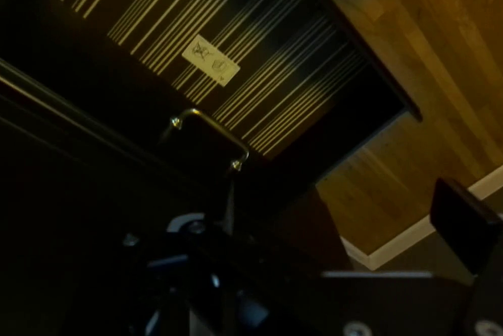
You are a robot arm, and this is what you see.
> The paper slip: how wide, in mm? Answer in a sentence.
The estimated width of the paper slip is 50 millimetres.
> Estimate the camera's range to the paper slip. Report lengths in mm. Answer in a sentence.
The paper slip lies at roughly 679 millimetres from the camera.
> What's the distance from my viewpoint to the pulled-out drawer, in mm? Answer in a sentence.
In this image, the depth of the pulled-out drawer is roughly 760 millimetres.
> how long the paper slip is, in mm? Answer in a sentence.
Physically, the paper slip is about 98 millimetres in length.
